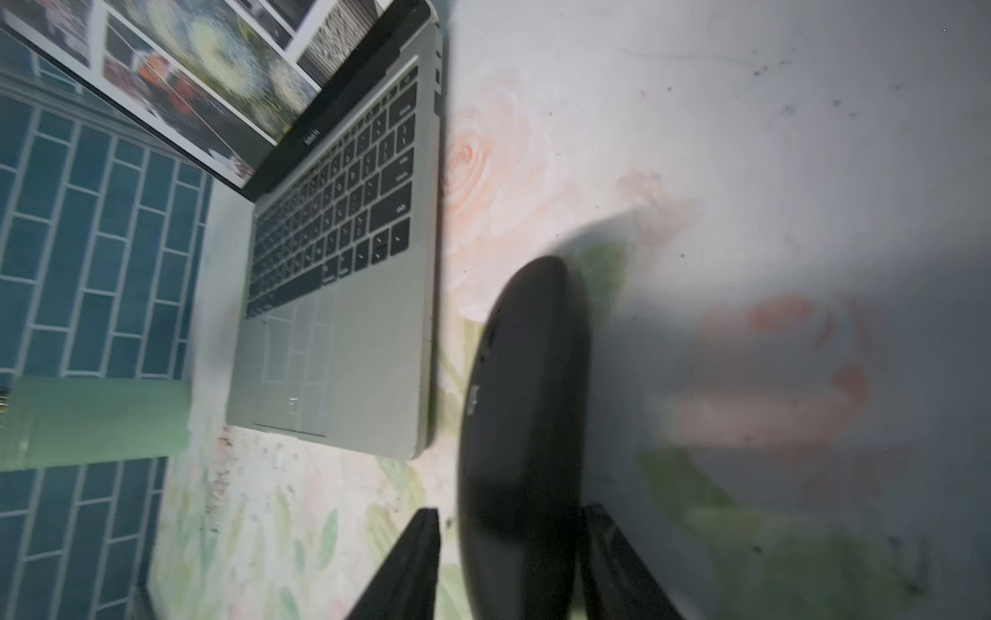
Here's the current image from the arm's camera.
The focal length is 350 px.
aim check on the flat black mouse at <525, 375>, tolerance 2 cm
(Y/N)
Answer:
N
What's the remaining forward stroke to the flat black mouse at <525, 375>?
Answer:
Approx. 16 mm.
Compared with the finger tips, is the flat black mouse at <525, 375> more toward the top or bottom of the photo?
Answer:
Top.
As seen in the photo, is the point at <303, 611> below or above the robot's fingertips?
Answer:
Below.
